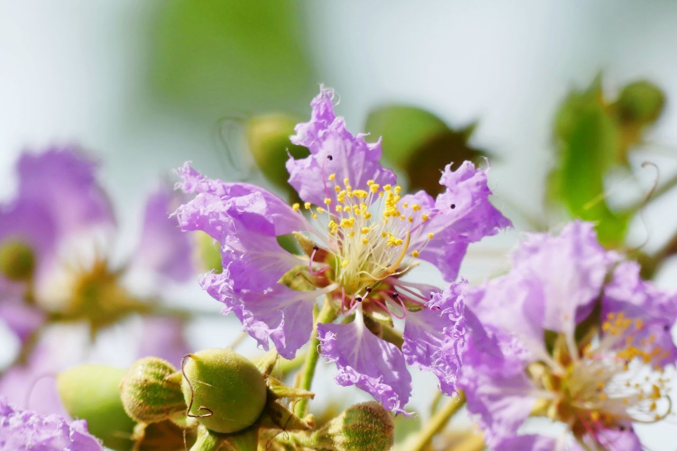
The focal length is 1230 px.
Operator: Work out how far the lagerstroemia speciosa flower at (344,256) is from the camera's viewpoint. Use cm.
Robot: The camera is 26.8 cm from the lagerstroemia speciosa flower at (344,256).
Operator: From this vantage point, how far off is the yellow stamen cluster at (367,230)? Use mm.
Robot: 264 mm from the camera.
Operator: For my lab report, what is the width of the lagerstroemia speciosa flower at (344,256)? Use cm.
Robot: 6.5 cm or so.
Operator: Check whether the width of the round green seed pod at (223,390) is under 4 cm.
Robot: yes
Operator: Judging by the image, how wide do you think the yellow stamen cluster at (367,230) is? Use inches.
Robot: 1.0 in or so.
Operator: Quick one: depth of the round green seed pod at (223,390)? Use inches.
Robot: 9.1 in, roughly.
